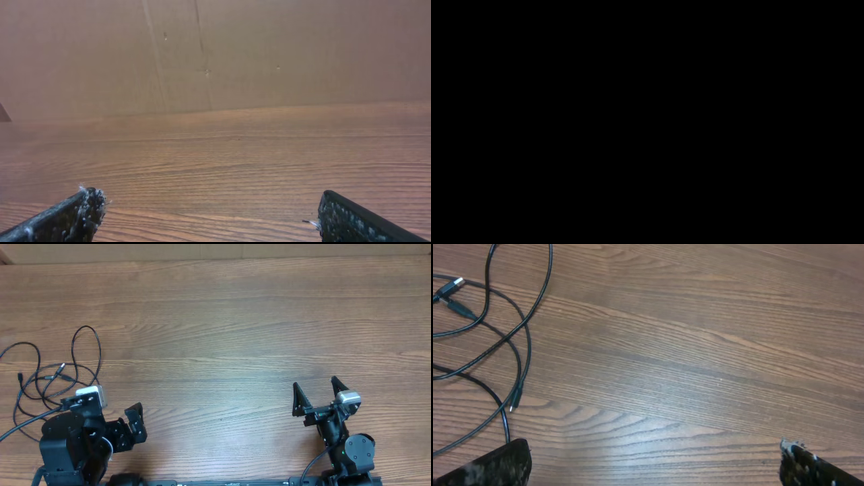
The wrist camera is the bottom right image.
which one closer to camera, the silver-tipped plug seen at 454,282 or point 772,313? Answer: the silver-tipped plug seen at 454,282
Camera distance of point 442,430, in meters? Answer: about 0.321 meters
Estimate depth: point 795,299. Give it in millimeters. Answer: about 492 millimeters
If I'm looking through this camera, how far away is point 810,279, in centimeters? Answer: about 51.7 centimeters
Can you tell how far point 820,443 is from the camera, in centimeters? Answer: about 39.7 centimeters
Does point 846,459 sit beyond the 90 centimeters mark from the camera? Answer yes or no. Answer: no
